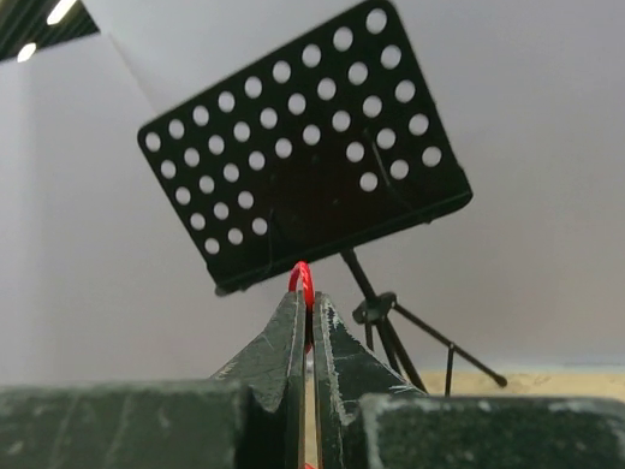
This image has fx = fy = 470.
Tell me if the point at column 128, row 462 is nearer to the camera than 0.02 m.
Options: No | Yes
No

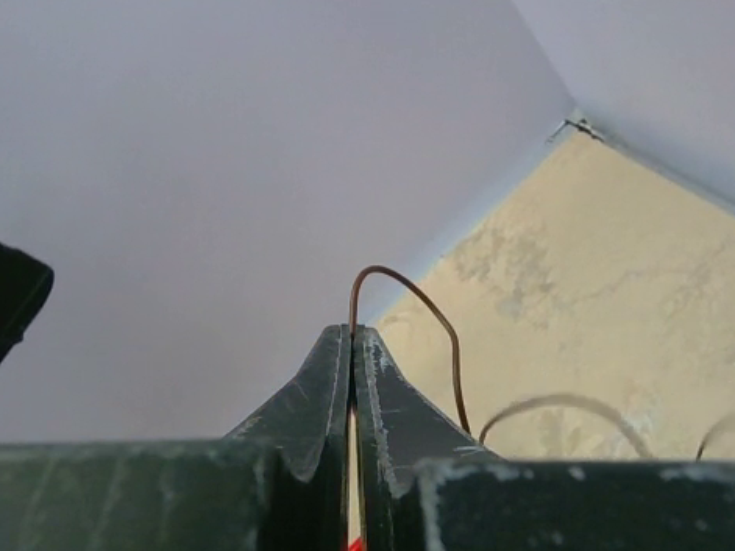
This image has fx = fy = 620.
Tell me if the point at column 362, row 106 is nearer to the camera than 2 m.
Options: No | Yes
Yes

